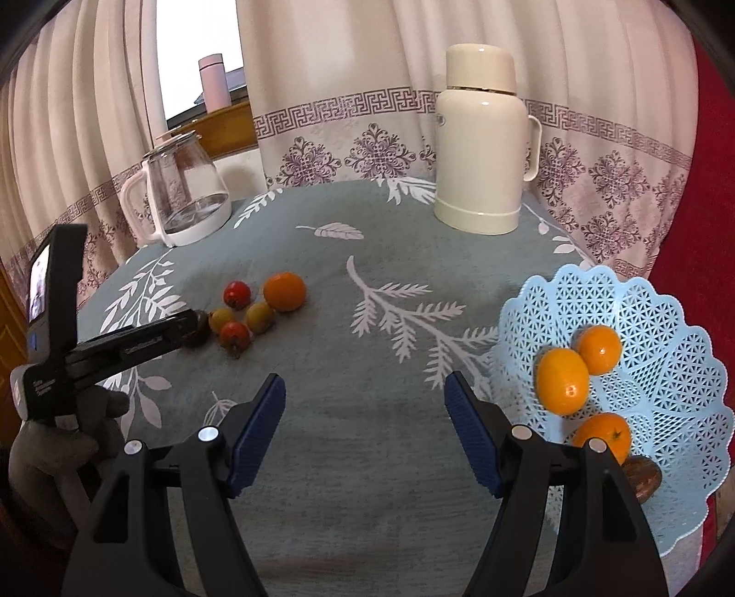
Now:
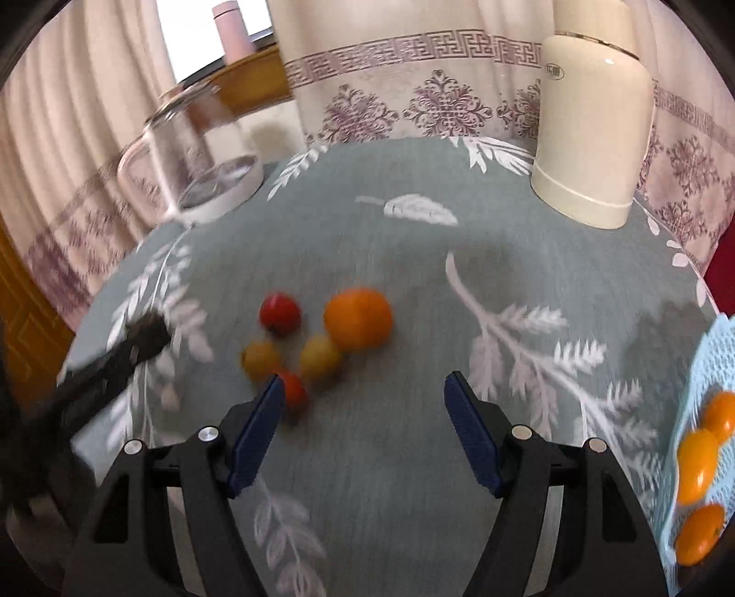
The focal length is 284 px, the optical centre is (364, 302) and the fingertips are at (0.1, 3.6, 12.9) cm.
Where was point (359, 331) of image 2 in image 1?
[284, 300]
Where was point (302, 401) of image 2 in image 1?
[246, 343]
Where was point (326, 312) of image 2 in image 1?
[264, 290]
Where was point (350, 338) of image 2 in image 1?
[277, 304]
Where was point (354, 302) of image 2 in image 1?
[281, 280]
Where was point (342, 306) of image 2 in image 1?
[274, 284]
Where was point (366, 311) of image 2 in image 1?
[289, 287]
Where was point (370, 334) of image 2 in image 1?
[290, 302]
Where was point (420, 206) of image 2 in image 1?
[340, 229]
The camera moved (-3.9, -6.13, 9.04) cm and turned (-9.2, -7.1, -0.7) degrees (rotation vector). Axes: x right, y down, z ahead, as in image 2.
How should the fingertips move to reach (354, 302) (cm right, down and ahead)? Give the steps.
In image 1: (281, 280)
Lens distortion: small
Corrected for the turn = (281, 280) rotated by (9.2, 7.1, 0.7) degrees = (317, 234)
Parallax in y = 234 - 302 = -68 px
Pixels from centre = 234 - 302 = -68 px
Depth = (focal length * move down - pixels from centre * move ahead) / parallax = (284 * (-6.13) - (-68) * 9.04) / (-68) = (-1740.92 - (-614.72)) / (-68) = -1126.2 / (-68) = 16.6 cm
Right of the camera = (x - centre x) * depth / focal length = (354 - 364) * 16.6 / 284 = -0.6 cm
Down from the camera = (y - centre y) * depth / focal length = (302 - 302) * 16.6 / 284 = 0.0 cm
Offset = (right, down, depth) - fingertips = (-0.6, 0.0, 16.6) - (0.1, 3.6, 12.9) = (-0.7, -3.6, 3.7) cm
Between the fingers? no
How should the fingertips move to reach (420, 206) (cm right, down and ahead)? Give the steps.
In image 1: (340, 229)
Lens distortion: too large to triangulate
Estimated depth: about 25.2 cm
Right of the camera: about 5.2 cm
Down from the camera: about -9.0 cm
Offset = (right, down, depth) - fingertips = (5.2, -9.0, 25.2) - (0.1, 3.6, 12.9) = (5.1, -12.6, 12.3) cm
Between the fingers? no
